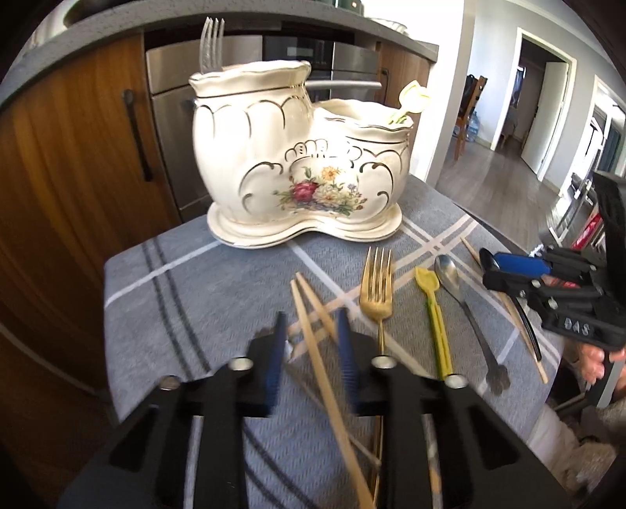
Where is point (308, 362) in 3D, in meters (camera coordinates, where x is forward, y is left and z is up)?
(0.150, 0.003, -0.069)

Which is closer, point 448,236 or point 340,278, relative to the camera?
point 340,278

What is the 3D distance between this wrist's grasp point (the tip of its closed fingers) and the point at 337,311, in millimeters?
52

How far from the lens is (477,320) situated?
17.3 cm

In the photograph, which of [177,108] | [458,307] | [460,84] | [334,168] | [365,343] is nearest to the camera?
[365,343]

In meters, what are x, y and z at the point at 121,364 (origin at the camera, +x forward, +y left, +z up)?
(0.128, 0.147, -0.081)

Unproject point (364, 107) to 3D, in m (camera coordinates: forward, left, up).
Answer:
(0.179, -0.046, 0.133)

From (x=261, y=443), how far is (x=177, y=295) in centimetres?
13.1

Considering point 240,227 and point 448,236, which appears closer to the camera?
point 240,227

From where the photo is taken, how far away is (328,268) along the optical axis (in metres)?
0.206

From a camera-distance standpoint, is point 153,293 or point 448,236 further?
point 448,236

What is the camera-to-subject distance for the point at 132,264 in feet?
0.635

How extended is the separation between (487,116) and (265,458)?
3826mm

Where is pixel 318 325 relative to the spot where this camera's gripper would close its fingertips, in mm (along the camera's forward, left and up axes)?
(38, -4, -13)

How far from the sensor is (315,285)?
0.193 metres

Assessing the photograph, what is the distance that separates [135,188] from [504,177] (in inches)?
106.95

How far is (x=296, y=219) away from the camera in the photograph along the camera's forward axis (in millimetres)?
202

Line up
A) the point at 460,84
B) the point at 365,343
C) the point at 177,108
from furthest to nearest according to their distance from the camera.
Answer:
the point at 460,84, the point at 177,108, the point at 365,343

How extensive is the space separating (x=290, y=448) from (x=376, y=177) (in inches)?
7.26

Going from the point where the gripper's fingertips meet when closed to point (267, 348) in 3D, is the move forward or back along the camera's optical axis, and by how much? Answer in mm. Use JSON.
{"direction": "back", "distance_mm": 41}

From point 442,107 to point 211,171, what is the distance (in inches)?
41.78

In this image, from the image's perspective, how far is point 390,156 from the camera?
152mm

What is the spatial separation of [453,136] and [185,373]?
2.875m

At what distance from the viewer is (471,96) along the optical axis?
4.340ft

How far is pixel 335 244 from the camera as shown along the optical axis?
0.223 m

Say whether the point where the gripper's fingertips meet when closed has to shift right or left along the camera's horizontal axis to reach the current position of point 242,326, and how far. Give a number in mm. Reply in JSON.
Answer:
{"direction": "left", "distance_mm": 51}

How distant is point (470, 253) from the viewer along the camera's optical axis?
22.9 centimetres
